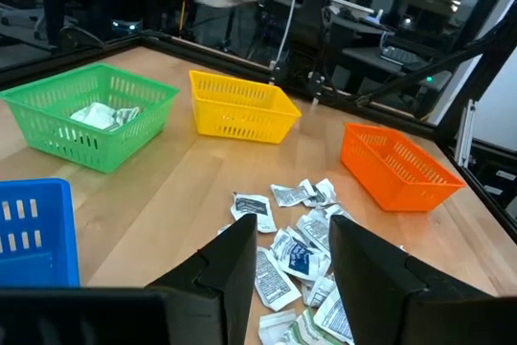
- how far is the blue bin at column 12, row 215 in front of gripper along the direction its pointing
- About 79 mm.
- What vertical offset, in the gripper frame, lies between the white packet at column 276, row 288 and the gripper's approach axis?
- 110 mm down.
- Distance the end effector must still advance to come level with the white packet at column 276, row 288?
- About 101 mm.
- how to center the jaws on the green bin at column 44, row 101? left or right, up or down, how much
- 236 mm to the left, then 20 mm up.
- Give the along-axis distance from the fingertip plane to the green bin at column 44, row 101.
- About 228 mm.
- Along the gripper's forward direction, how far do the fingertips have left to the yellow bin at column 244, row 109?
- About 317 mm.
